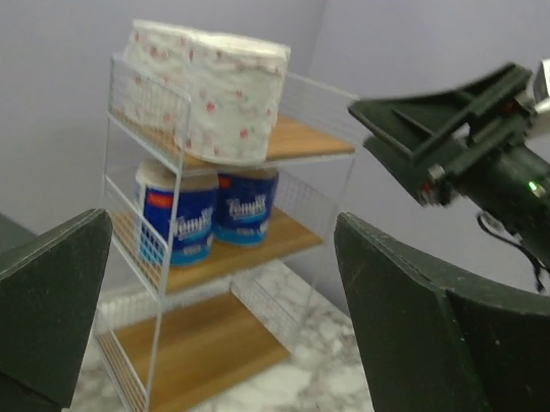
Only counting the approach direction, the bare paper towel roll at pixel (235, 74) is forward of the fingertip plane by 0.23 m.
